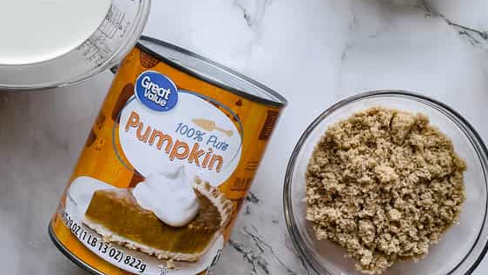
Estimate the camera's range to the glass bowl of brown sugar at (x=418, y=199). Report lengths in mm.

629 mm

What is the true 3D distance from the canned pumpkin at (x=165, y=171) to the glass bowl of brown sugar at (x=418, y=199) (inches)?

6.3 in

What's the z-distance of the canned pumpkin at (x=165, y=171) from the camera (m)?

0.568 m

